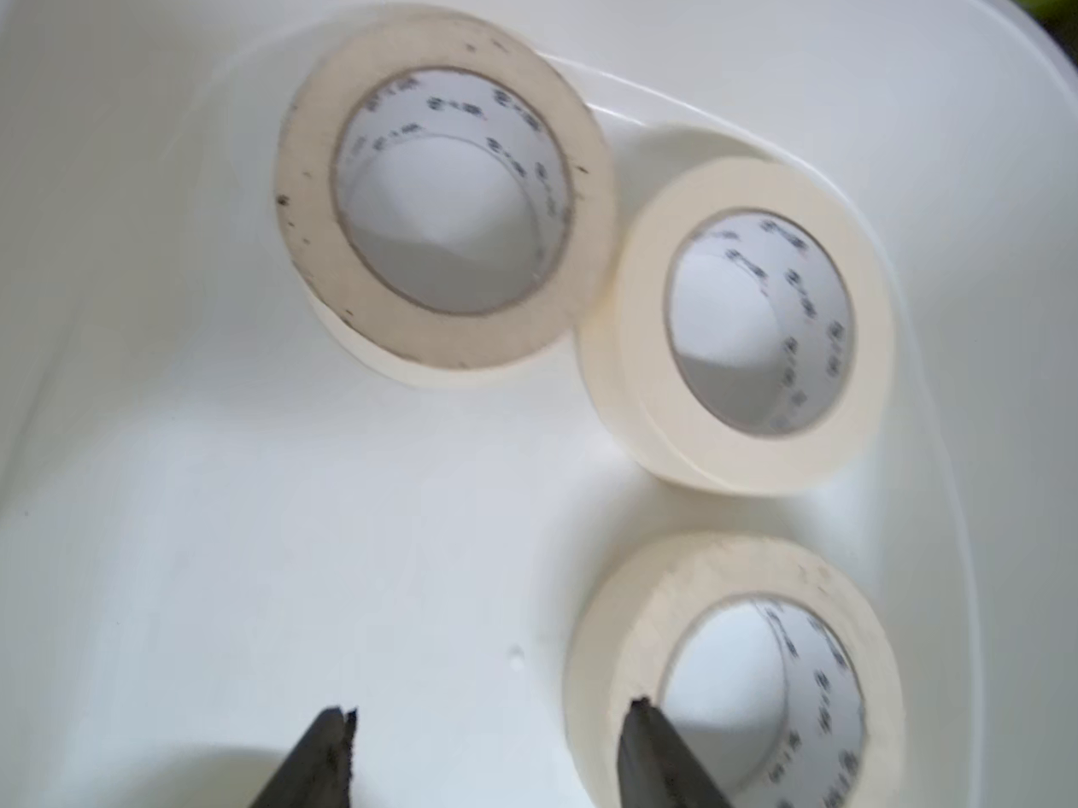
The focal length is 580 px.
I'm wondering whether the top cream-beige masking tape roll at (443,165) is less wide than 0.2 m.
Yes
Roughly how far is the white smooth plastic tub at (119,531) from the art tape roll at (745,403) in the actual scene?
Approximately 0.238 m
Which is closer to where the photo was taken from, the top cream-beige masking tape roll at (443,165) or the white smooth plastic tub?
The white smooth plastic tub
